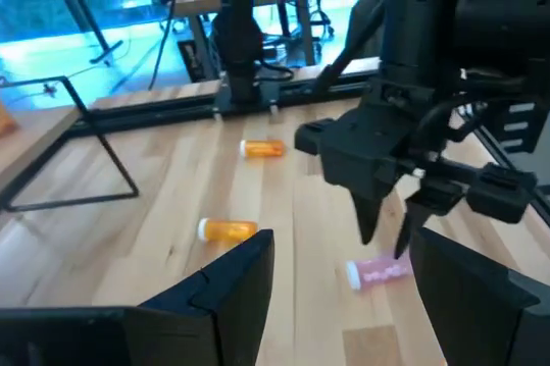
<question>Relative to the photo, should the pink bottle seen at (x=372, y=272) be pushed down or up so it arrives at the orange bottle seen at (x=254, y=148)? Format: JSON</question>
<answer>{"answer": "up"}</answer>
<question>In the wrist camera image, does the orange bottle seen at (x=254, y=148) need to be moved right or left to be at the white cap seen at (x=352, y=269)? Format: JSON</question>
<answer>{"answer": "right"}</answer>
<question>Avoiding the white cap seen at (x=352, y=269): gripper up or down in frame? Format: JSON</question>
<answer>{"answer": "up"}</answer>
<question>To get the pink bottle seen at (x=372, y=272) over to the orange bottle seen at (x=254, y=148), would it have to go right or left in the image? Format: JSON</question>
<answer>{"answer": "left"}</answer>
